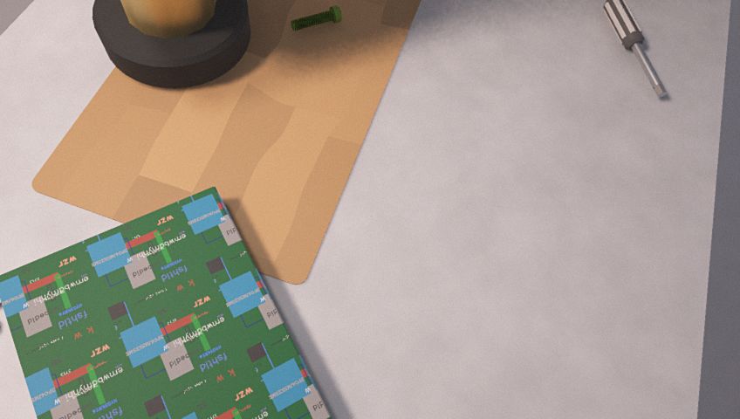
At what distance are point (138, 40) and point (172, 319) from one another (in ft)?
0.77

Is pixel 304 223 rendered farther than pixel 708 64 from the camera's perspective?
No

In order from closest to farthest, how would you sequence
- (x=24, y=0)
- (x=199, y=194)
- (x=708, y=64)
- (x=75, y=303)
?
(x=75, y=303)
(x=199, y=194)
(x=708, y=64)
(x=24, y=0)

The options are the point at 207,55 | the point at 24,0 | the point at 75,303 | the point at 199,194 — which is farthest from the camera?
the point at 24,0

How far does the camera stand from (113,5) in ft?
1.46

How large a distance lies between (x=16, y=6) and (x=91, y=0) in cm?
114.2

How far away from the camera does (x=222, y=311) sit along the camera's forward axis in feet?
1.18

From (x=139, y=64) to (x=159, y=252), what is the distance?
16.3 centimetres

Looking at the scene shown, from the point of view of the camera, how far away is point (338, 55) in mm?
493

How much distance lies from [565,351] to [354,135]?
0.788ft

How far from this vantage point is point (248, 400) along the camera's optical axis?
0.34 m

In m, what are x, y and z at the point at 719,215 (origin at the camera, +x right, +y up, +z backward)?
(0.872, -0.014, -1.321)

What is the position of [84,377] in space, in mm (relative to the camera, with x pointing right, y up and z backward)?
(-179, -105, -332)

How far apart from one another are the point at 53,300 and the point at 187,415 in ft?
0.39

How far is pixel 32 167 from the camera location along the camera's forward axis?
414mm

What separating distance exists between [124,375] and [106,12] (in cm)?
29.6

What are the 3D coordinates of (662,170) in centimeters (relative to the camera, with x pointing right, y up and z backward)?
(26.4, 3.5, -47.7)

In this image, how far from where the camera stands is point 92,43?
0.47 meters

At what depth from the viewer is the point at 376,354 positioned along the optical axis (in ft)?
1.25

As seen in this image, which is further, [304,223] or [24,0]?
[24,0]

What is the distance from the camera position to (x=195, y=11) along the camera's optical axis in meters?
0.43

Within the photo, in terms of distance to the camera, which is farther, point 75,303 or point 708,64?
point 708,64

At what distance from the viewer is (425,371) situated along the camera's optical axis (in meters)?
0.38
